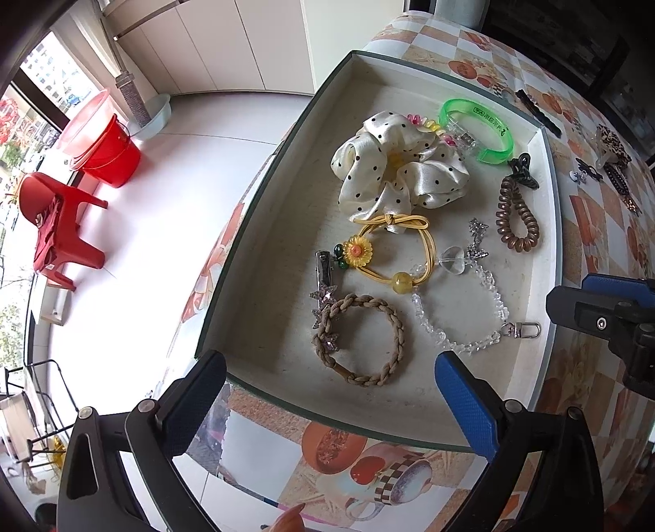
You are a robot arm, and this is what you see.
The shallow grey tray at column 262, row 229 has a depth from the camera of 0.157 metres.
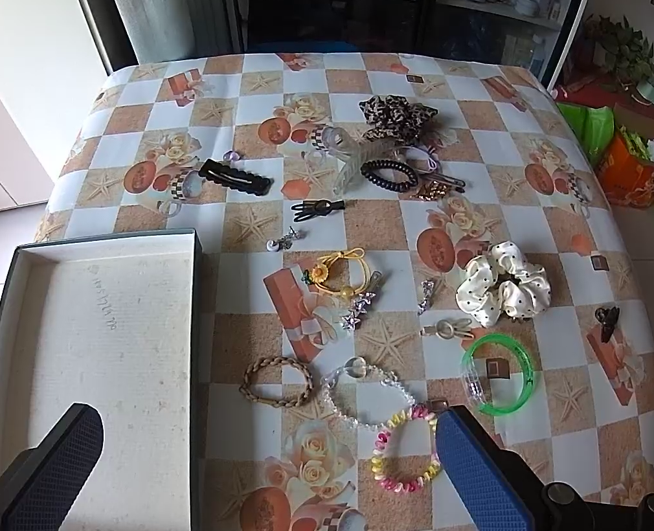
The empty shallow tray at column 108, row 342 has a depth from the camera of 0.324 metres.
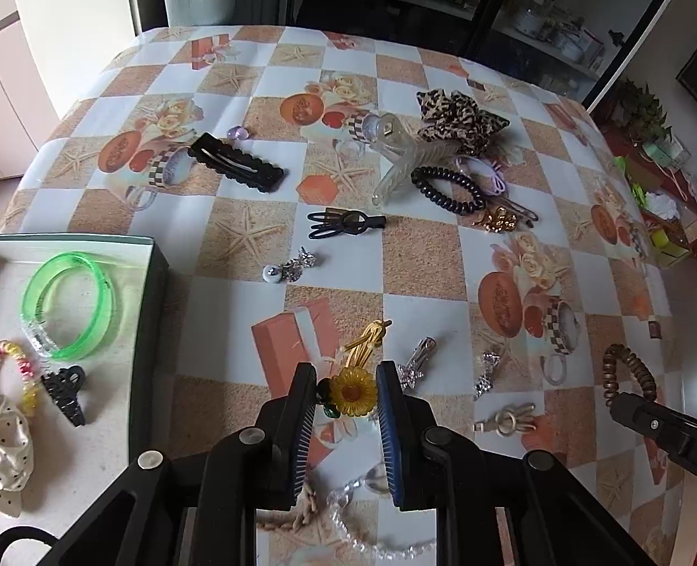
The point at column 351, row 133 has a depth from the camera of 0.281 metres.
